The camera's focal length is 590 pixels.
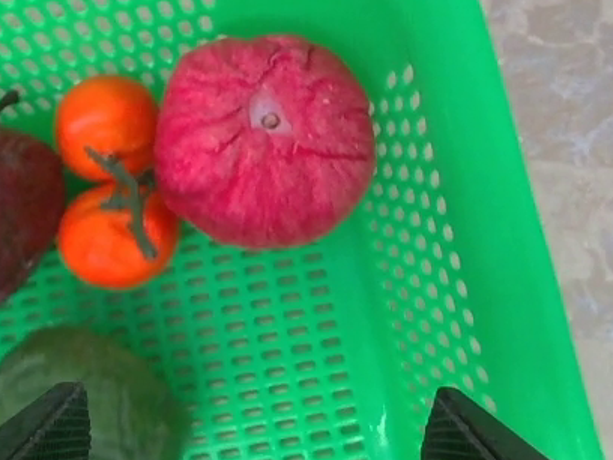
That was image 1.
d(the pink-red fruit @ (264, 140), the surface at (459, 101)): 5 centimeters.
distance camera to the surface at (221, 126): 17 centimeters.
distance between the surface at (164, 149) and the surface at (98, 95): 5 centimeters.
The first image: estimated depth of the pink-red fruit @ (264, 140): 17 centimeters.
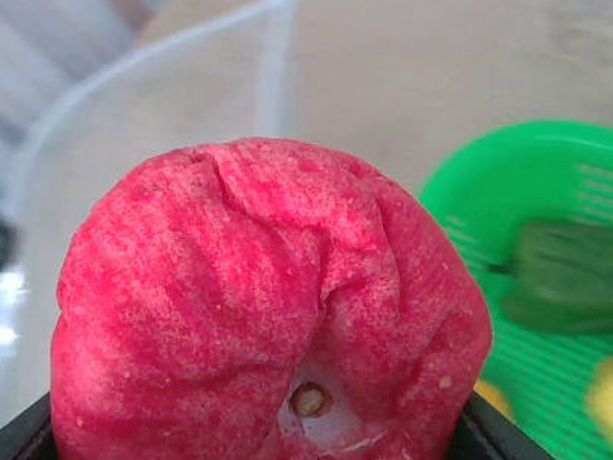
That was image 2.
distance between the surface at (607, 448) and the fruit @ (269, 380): 33 centimeters.
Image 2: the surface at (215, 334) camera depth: 7 centimeters.
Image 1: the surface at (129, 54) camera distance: 20 centimeters.
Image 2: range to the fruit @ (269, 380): 8 centimeters.
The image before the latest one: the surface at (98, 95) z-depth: 20 centimeters.
